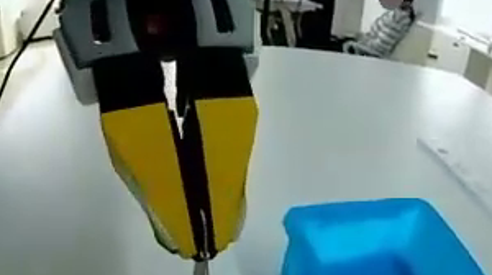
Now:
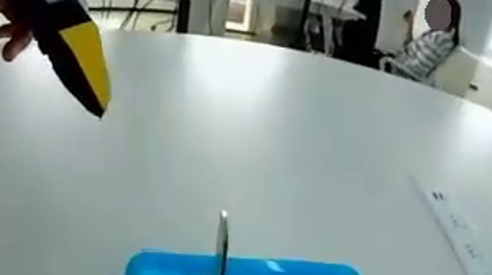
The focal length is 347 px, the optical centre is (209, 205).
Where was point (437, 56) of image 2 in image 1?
[397, 33]
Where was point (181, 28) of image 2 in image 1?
hidden
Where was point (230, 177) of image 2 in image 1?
[286, 157]
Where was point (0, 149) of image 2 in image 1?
[65, 163]
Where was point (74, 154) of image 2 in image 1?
hidden
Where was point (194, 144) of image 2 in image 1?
hidden
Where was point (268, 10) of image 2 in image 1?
hidden
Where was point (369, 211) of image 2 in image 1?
[398, 169]
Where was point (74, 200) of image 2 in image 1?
hidden
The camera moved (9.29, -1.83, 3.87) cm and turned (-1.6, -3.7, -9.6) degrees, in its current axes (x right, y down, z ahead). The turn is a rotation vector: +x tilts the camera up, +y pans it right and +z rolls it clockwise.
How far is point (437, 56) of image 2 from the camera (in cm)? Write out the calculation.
Match in image 1: (397, 33)
Lens distortion: too large to triangulate
Depth ≈ 146.2 cm
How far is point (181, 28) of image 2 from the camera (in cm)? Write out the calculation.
Match in image 1: hidden, so can't triangulate
Depth ≈ 91.8 cm
